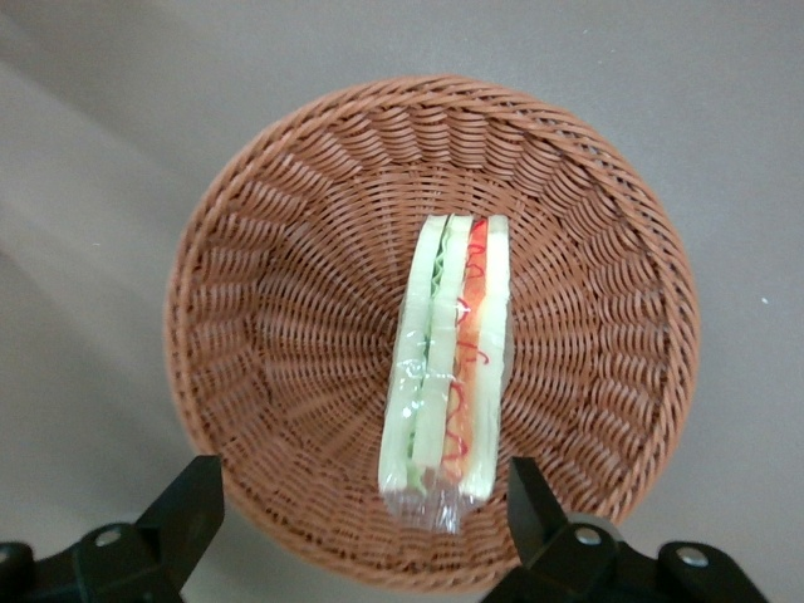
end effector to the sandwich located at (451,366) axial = 0.061 meters
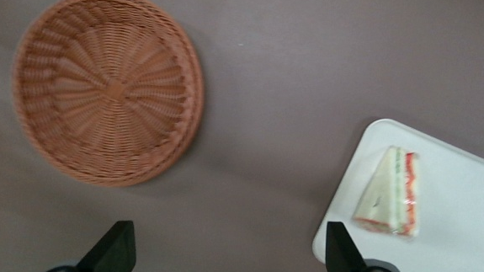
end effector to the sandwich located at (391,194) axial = 0.300 meters
